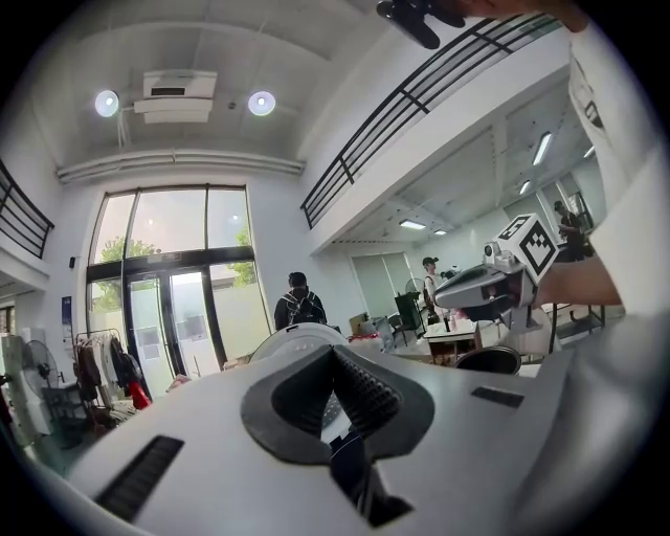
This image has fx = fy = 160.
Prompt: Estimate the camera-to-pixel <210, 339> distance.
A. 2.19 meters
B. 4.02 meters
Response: A

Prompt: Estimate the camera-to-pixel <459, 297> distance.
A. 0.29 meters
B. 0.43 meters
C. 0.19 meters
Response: C

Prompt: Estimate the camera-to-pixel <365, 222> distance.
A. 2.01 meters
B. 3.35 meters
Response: B

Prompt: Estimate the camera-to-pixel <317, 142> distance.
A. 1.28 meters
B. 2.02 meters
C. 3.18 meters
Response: C

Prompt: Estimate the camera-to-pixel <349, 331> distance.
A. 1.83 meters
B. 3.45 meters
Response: B

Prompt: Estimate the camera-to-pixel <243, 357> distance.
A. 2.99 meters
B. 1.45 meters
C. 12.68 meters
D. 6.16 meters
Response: B

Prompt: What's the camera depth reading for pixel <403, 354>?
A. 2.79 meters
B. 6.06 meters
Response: A

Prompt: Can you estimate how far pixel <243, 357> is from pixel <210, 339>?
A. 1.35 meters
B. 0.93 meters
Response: A

